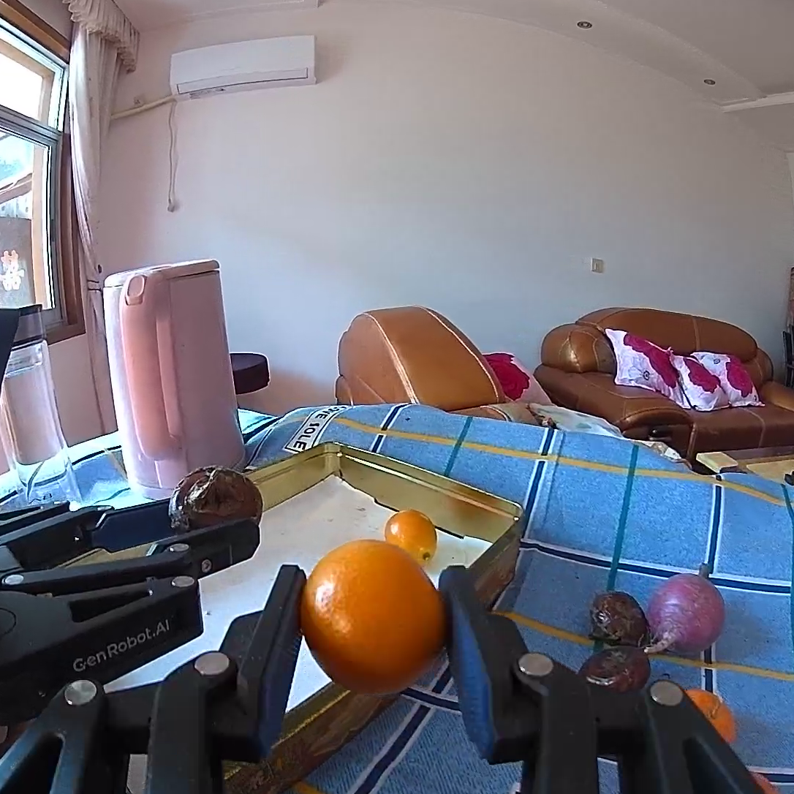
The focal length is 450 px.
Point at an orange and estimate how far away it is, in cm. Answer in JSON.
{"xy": [373, 615], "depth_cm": 9.3}
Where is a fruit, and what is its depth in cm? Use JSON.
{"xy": [215, 496], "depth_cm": 18.7}
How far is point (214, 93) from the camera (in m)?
1.753
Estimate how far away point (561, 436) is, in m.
0.364
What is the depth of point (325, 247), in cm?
223.5
